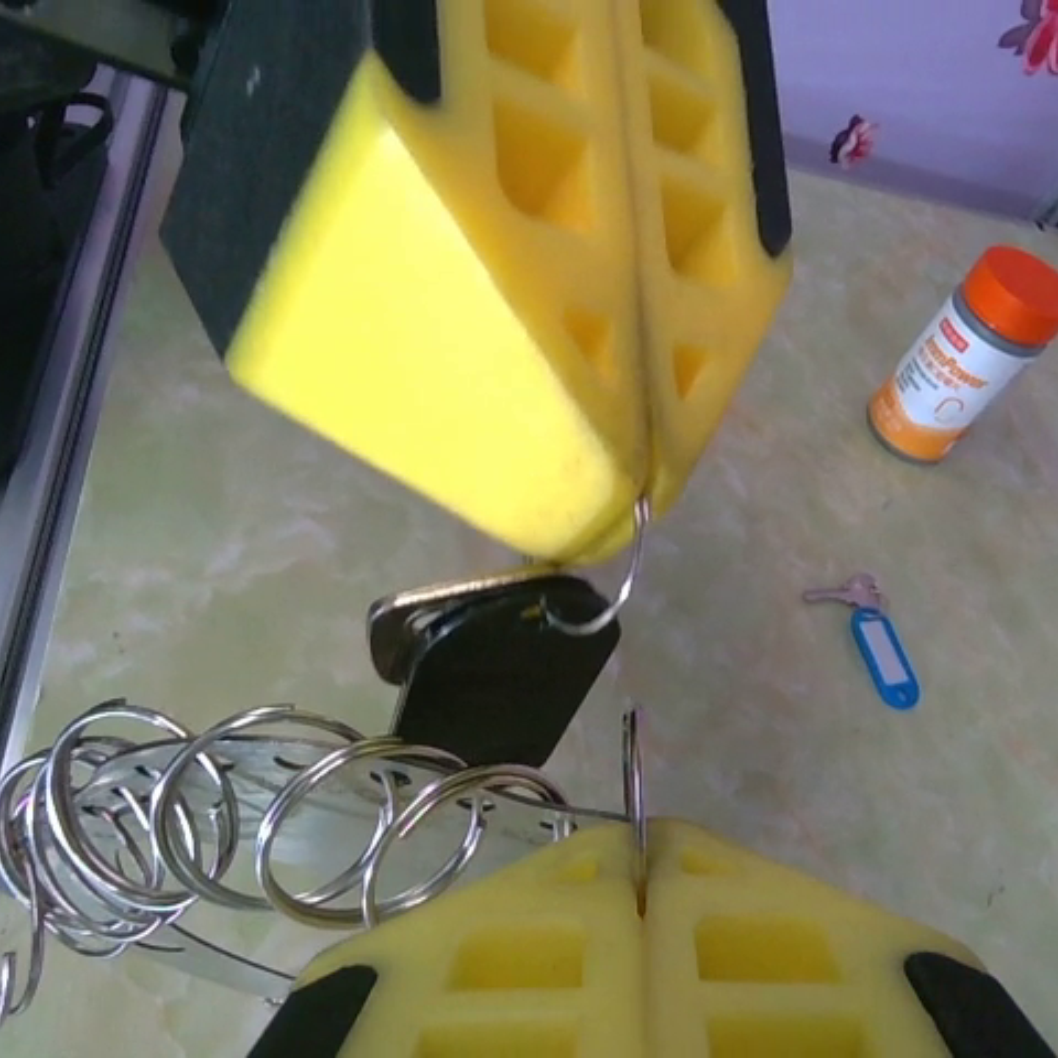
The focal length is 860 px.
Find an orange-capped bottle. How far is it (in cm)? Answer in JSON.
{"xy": [1010, 303], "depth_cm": 39.0}
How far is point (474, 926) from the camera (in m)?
0.071
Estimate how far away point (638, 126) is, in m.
0.081
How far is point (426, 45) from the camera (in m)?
0.065
